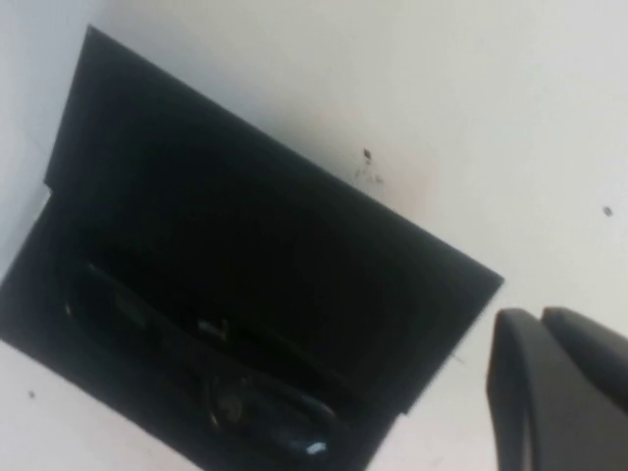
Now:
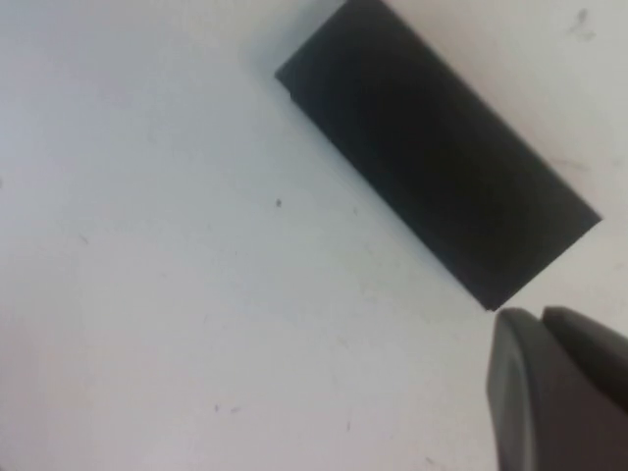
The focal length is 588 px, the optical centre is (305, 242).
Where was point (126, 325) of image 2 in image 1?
out of view
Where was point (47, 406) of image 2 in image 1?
out of view
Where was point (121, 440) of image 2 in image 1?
out of view
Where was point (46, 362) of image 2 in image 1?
out of view
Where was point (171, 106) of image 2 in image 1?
out of view
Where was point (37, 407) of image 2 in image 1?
out of view
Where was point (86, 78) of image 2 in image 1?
out of view
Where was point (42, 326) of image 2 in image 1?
out of view
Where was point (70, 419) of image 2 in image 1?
out of view
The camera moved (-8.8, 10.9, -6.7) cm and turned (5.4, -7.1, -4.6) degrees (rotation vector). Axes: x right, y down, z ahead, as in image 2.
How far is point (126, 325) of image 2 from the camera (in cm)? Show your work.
Same point in image 1: out of view, so can't triangulate
Depth: about 37.2 cm
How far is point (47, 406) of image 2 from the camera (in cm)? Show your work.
Same point in image 1: out of view, so can't triangulate
Depth: about 37.7 cm
